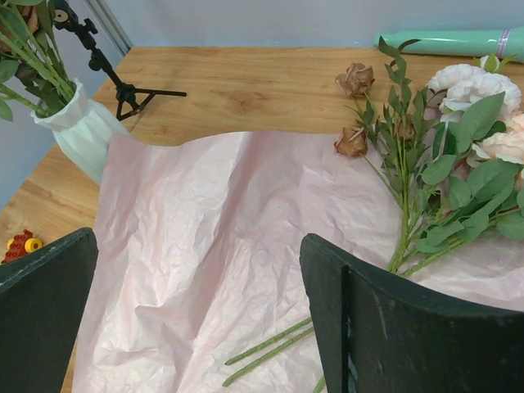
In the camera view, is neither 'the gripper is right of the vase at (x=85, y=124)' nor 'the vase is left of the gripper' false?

yes

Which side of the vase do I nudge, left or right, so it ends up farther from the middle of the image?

right

